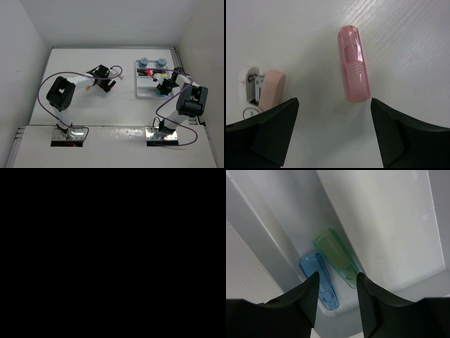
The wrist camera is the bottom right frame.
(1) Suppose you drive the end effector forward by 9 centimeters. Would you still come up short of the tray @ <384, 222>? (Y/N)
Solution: N.
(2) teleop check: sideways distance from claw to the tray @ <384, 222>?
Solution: Right: 5.2 centimeters.
